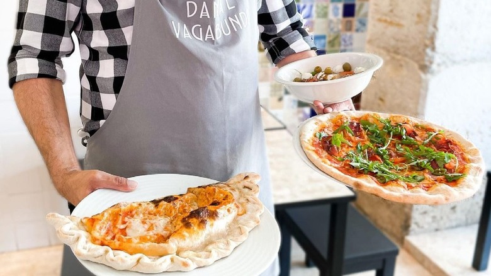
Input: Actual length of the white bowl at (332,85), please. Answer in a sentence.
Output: The actual length of the white bowl at (332,85) is close to 0.7 ft.
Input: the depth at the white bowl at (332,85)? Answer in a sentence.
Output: Along the camera's viewing axis, the white bowl at (332,85) is 4.4 ft out.
